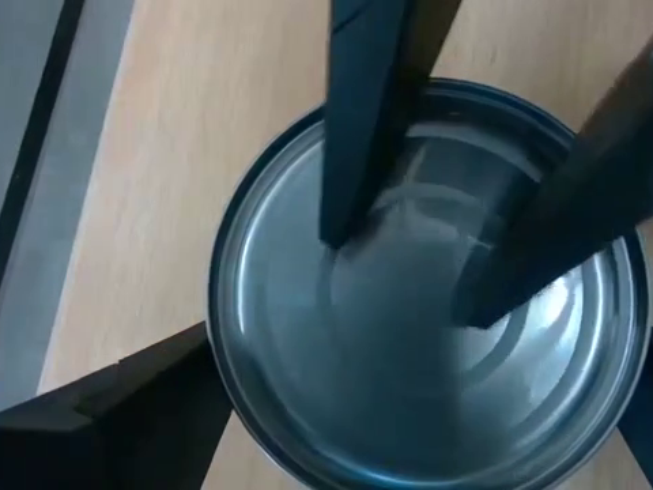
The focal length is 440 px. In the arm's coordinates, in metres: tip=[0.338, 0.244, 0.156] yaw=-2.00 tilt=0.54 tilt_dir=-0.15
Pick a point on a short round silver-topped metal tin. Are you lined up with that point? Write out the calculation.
Short round silver-topped metal tin: at (429, 286)
Spot straight below the gripper: (418, 326)
Error right in the image: about 0.005 m
Error up in the image: about 0.007 m
Image right, in the arm's axes = (cos(yaw), sin(yaw)) = (cos(-2.00), sin(-2.00)) = (-0.416, -0.909)
Image up, in the arm's axes = (-sin(yaw), cos(yaw)) = (0.909, -0.416)
Move = error right * image right + error up * image up = 0.005 * (-0.416, -0.909) + 0.007 * (0.909, -0.416) = (0.004, -0.007) m
New position = tip + move = (0.338, 0.244) + (0.004, -0.007) = (0.342, 0.237) m
Distance to move = sqrt(0.004^2 + (-0.007)^2) = 0.008 m
Lined up (within 0.02 m)? 0.008 < 0.02, so yes
